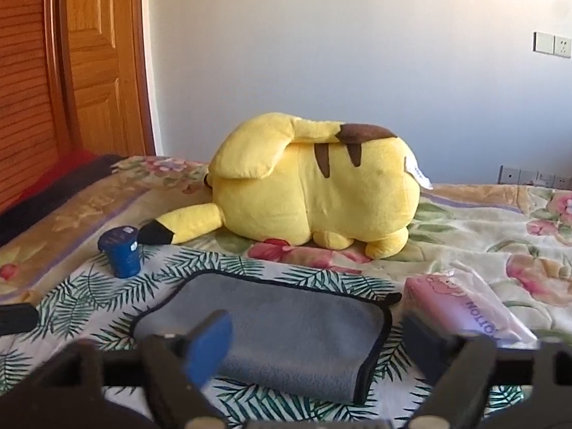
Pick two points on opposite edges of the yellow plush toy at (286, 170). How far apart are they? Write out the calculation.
Real span ~ 22.1 cm
Edges: (282, 239), (290, 116)
Apparent span = sqrt((290 - 282)**2 + (239 - 116)**2) = 123 px
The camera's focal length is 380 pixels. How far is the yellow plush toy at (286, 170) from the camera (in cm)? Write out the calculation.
Depth = focal length * real span / apparent span = 380 * 22.1 / 123 = 68.3 cm
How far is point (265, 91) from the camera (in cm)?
168.4
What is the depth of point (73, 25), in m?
1.22
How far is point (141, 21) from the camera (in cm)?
160.3
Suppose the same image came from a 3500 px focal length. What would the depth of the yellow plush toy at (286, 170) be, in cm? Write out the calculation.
Depth = focal length * real span / apparent span = 3500 * 22.1 / 123 = 628.9 cm
